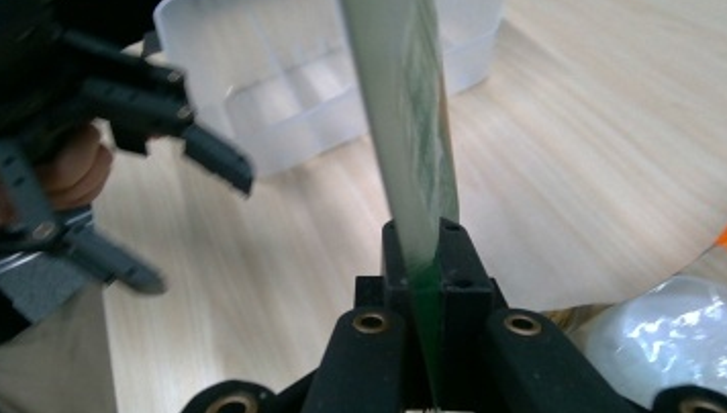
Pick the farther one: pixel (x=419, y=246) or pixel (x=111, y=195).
Pixel (x=111, y=195)
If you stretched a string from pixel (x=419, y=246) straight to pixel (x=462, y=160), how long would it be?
About 25.2 cm
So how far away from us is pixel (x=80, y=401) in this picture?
About 36.0 cm
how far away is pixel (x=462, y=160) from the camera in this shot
About 32.1 cm
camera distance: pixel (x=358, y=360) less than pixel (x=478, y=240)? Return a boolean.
True
